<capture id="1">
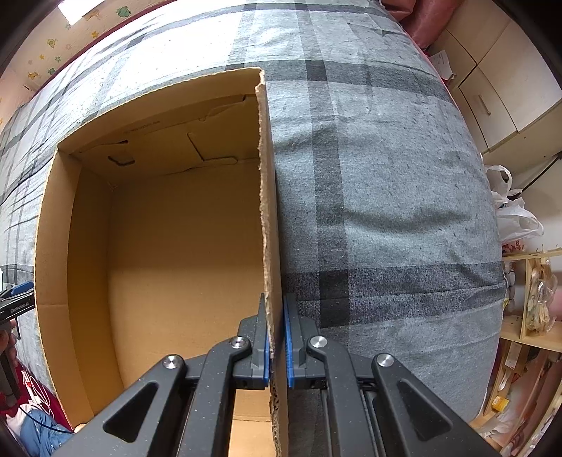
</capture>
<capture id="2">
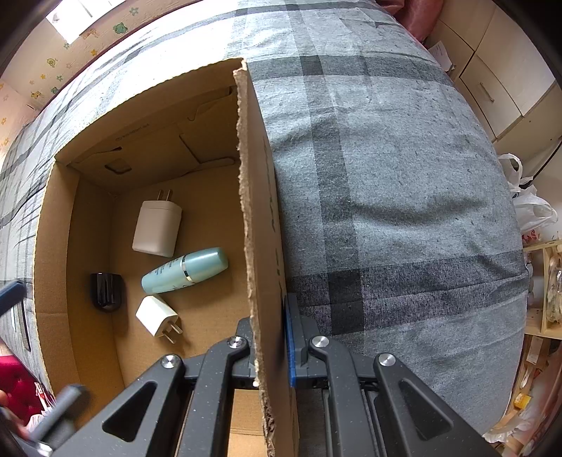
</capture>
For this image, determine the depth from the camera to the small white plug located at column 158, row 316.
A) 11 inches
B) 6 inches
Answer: B) 6 inches
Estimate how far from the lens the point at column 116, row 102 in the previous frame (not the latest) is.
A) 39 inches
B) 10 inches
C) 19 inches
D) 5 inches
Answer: B) 10 inches
